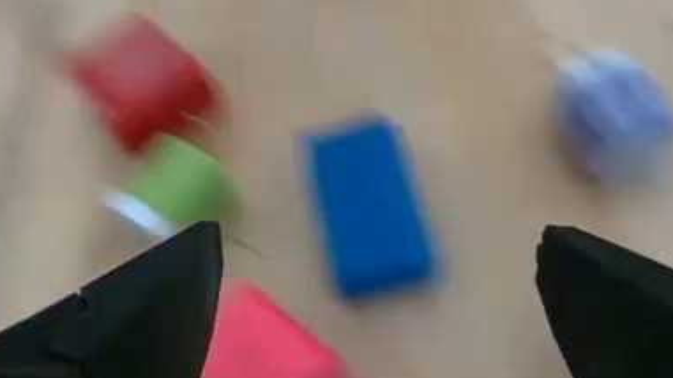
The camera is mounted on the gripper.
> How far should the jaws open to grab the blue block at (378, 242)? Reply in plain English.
It measures about 3.2cm.
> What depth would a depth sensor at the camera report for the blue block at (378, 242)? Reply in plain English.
Depth: 18.4cm.
